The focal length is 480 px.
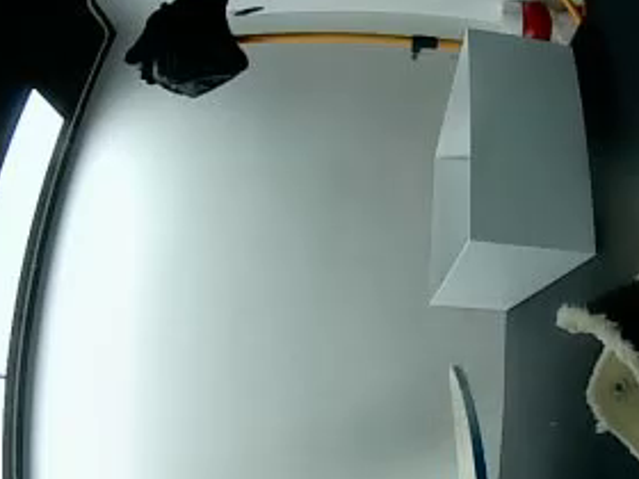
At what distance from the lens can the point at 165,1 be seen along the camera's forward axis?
2.359 metres

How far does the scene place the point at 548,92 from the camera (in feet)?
1.689

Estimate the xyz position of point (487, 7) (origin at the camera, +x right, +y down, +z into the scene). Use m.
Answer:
(0.778, -1.216, 2.132)

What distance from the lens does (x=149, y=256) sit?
6.292 feet

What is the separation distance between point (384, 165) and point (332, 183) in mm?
223

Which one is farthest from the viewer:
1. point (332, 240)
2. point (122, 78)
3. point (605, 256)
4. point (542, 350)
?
point (122, 78)

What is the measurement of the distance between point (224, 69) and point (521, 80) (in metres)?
1.162

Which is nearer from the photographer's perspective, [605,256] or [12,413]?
[605,256]

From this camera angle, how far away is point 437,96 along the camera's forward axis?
6.629 ft

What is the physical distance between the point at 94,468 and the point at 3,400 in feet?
1.731

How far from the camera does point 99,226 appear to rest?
2.012 metres

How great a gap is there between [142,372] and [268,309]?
1.861ft

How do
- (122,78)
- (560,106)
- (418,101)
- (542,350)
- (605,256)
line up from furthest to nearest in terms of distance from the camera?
(122,78), (418,101), (542,350), (560,106), (605,256)

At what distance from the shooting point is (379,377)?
1639 millimetres

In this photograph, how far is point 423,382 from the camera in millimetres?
1616

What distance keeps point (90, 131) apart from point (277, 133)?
1.017 m

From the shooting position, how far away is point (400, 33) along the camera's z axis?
2.253m

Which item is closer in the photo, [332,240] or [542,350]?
[542,350]

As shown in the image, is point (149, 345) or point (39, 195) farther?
point (39, 195)

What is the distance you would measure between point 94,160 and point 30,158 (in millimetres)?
336

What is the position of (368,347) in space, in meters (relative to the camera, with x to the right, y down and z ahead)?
(0.174, 0.386, 1.678)

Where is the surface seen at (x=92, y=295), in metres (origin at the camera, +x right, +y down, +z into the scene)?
(-0.982, 0.193, 1.898)

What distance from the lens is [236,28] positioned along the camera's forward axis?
2.371 m
